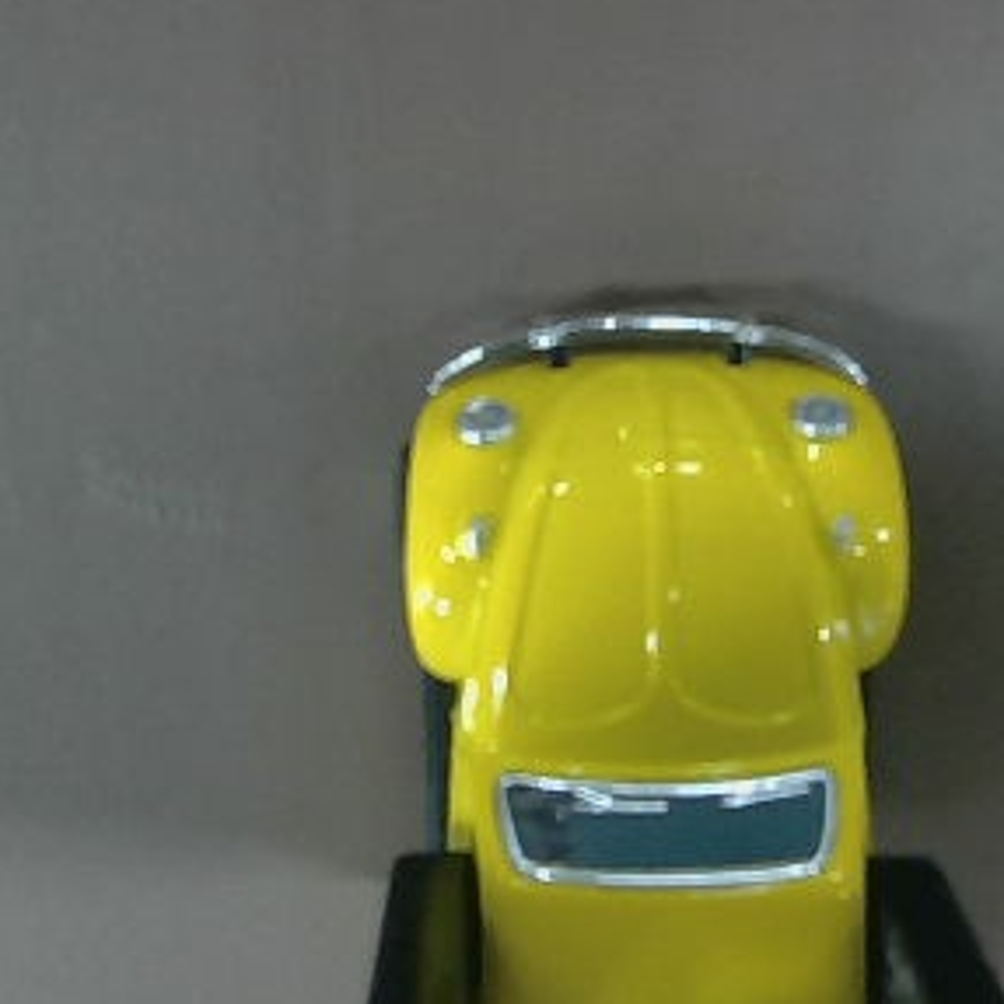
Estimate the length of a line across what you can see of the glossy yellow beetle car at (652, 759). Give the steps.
Actual size ≈ 3.6 cm
Edge pixels: (449, 759), (862, 759)
Size in pixels = 862 − 449 = 413 px
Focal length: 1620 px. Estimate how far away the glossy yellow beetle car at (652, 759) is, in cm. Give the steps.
Distance from the camera = focal length × actual size ÷ size in pixels = 1620 × 3.6 ÷ 413 = 14.1 cm
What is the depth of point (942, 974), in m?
0.13
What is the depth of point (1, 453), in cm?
16.5
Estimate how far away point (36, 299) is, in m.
0.16
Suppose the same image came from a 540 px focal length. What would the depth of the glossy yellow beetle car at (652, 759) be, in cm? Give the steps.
Distance from the camera = focal length × actual size ÷ size in pixels = 540 × 3.6 ÷ 413 = 4.7 cm
